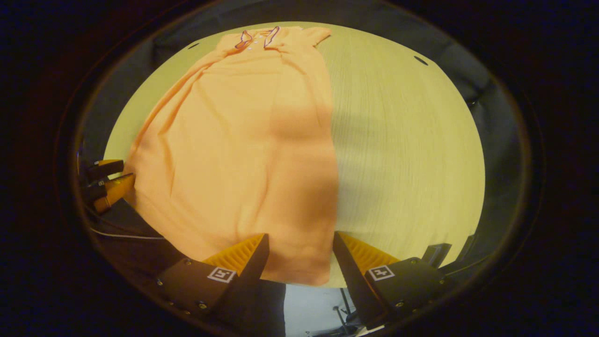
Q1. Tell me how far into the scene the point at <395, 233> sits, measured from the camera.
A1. Approximately 5.1 inches.

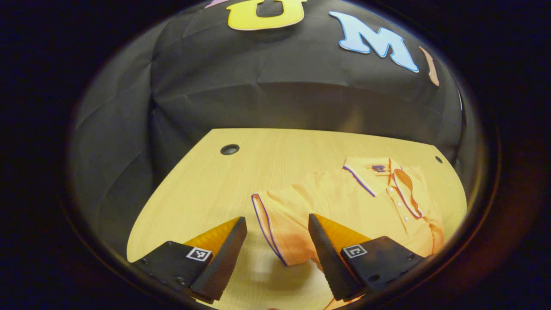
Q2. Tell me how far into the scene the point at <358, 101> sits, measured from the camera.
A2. Approximately 16.7 inches.

